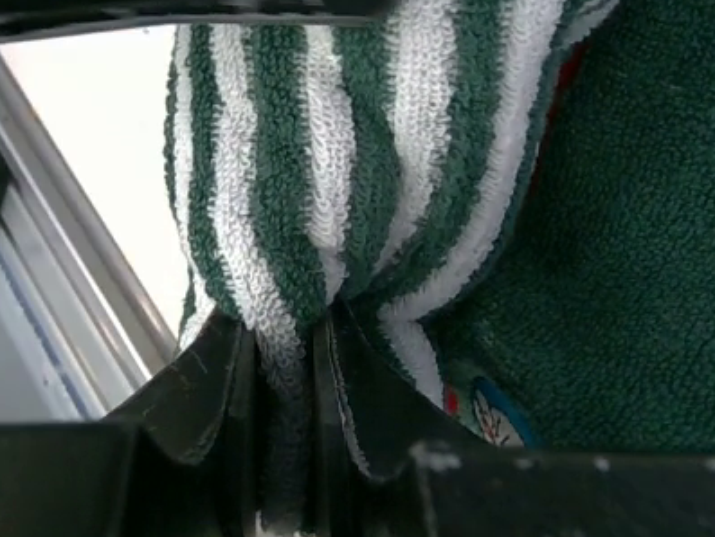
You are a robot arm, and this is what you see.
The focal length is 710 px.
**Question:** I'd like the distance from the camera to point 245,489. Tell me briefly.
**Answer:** Looks like 9.6 centimetres.

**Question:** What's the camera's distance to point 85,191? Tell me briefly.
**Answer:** Depth: 30.3 centimetres.

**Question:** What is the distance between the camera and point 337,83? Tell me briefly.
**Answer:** Roughly 10.7 centimetres.

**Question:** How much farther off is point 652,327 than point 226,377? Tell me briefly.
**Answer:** That's about 4.6 centimetres.

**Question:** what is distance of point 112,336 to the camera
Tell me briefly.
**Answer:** Approximately 30.8 centimetres.

